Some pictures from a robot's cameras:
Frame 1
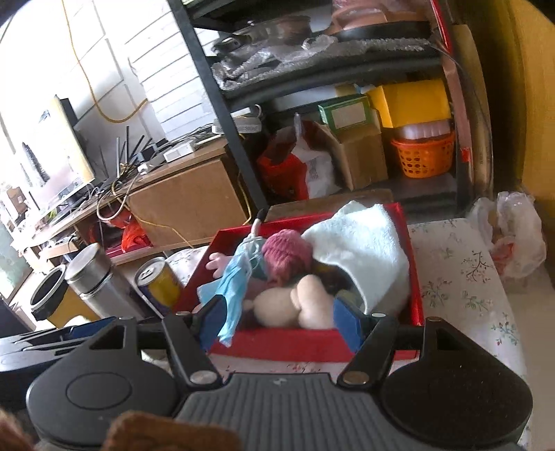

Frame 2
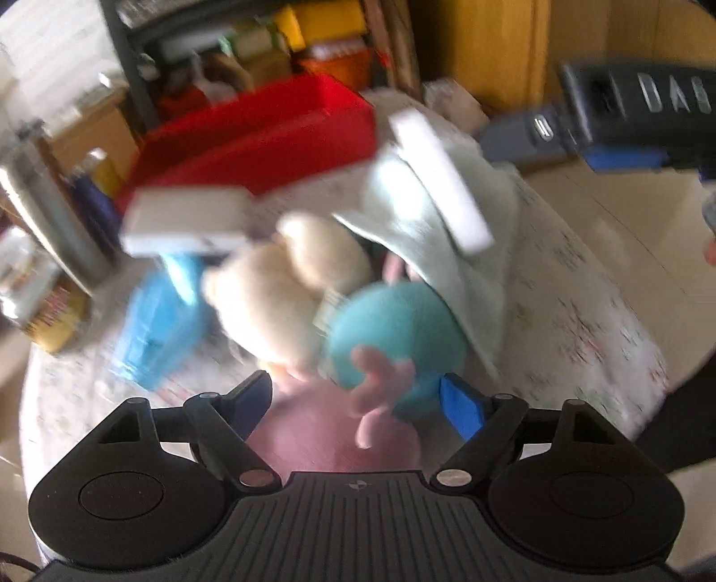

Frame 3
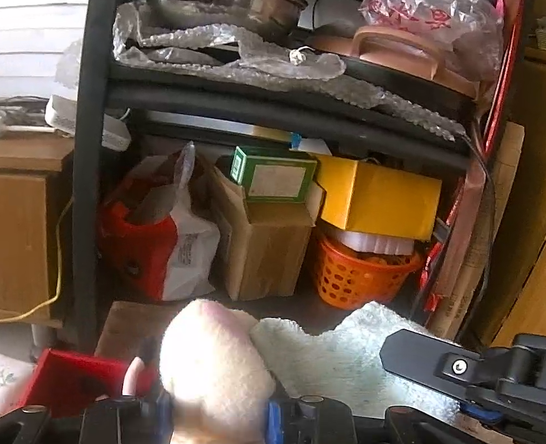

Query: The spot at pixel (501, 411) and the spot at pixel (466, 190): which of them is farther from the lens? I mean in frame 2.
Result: The spot at pixel (466, 190) is further away.
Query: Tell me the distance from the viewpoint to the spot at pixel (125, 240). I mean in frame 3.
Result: Around 58.2 centimetres.
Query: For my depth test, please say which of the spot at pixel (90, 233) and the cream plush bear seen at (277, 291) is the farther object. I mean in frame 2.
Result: That's the spot at pixel (90, 233).
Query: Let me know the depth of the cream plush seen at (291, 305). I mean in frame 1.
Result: The depth is 22.8 centimetres.
